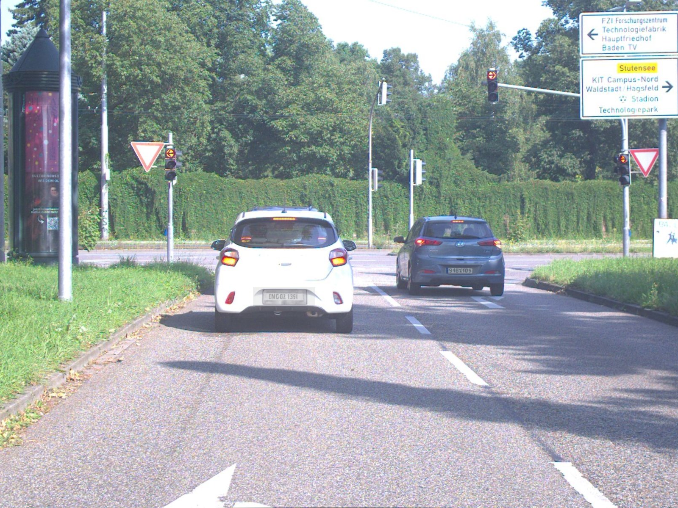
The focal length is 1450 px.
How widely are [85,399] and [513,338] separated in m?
7.14

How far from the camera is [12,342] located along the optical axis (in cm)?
1272

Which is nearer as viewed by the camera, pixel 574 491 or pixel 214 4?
pixel 574 491

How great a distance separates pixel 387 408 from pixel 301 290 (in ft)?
19.6

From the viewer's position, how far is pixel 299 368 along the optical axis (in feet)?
45.1

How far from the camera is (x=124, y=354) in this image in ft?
49.3

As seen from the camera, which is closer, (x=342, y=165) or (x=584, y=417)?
(x=584, y=417)

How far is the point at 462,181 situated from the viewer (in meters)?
70.5

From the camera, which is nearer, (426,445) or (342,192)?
(426,445)

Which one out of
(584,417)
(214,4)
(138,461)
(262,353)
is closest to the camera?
(138,461)

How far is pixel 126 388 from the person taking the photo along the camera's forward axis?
40.5 feet

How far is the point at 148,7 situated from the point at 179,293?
151 ft

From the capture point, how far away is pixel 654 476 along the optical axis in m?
8.38

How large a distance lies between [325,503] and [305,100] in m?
67.8

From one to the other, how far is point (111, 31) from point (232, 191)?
34.3 feet

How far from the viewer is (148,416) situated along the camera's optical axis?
34.7 ft

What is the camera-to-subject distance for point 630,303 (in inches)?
917

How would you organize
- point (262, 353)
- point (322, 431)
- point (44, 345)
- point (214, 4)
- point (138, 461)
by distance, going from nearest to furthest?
point (138, 461) → point (322, 431) → point (44, 345) → point (262, 353) → point (214, 4)

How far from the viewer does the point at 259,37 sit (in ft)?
249

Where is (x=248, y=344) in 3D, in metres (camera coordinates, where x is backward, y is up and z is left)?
(-16.35, -1.01, 1.01)

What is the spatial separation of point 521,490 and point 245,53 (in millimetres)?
70815

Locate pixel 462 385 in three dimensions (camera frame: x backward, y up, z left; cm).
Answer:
(-1259, -113, -107)

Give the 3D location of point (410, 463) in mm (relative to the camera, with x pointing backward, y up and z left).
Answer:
(-8802, -1260, -432)
